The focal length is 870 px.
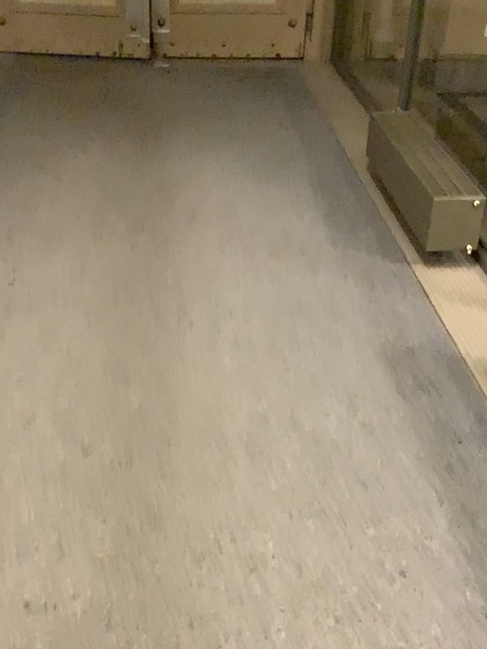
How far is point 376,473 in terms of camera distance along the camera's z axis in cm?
227

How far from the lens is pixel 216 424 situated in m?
2.44

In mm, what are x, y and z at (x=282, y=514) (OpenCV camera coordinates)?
(96, 465, 2109)

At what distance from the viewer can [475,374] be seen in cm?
273

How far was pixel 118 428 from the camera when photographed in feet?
7.86

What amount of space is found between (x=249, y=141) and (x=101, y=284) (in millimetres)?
1911

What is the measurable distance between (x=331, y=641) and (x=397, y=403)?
949mm

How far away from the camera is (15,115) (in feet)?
16.4

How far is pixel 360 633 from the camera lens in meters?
1.79

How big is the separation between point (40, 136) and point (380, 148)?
1823mm

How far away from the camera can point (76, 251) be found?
344 centimetres

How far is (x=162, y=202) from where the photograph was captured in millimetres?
3953

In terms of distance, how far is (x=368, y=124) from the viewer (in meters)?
4.83

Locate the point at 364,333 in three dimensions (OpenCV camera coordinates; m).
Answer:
(0.41, 0.03, 2.94)

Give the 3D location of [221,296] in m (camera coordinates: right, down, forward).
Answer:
(-0.08, -0.10, 3.15)
